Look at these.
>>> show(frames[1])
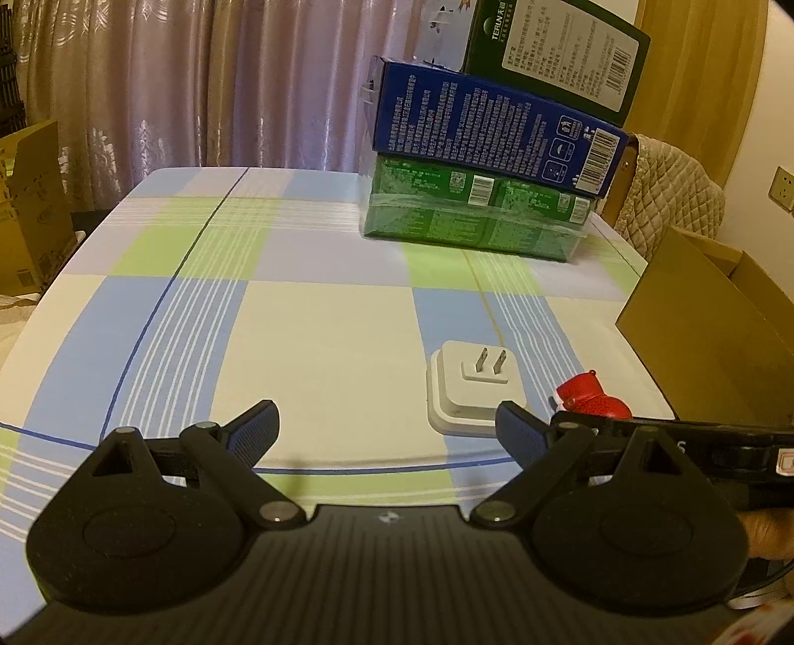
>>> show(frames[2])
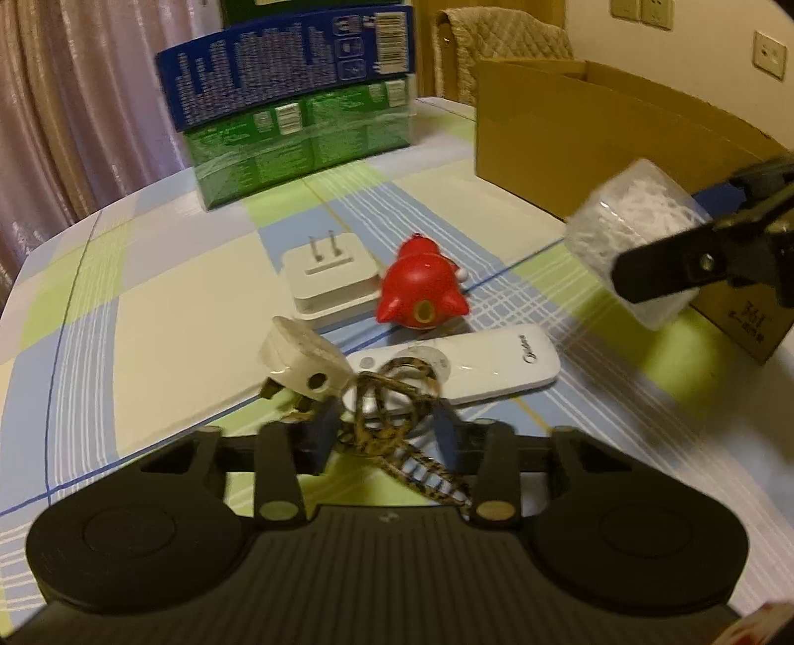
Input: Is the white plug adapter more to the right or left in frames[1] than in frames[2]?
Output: Right
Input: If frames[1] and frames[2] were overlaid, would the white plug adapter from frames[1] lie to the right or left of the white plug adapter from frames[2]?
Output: Right
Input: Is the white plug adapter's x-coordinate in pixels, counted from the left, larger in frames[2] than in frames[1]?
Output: No
